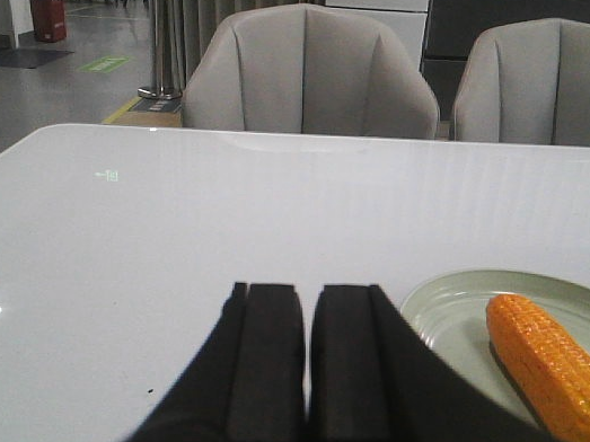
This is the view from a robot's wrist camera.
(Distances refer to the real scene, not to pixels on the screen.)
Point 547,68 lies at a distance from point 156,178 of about 0.871 m.
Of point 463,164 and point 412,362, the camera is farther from point 463,164.
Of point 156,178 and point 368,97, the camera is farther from point 368,97.
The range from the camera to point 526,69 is 1.119 m.
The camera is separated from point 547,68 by 1.132 m.
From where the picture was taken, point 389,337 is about 0.091 m away.
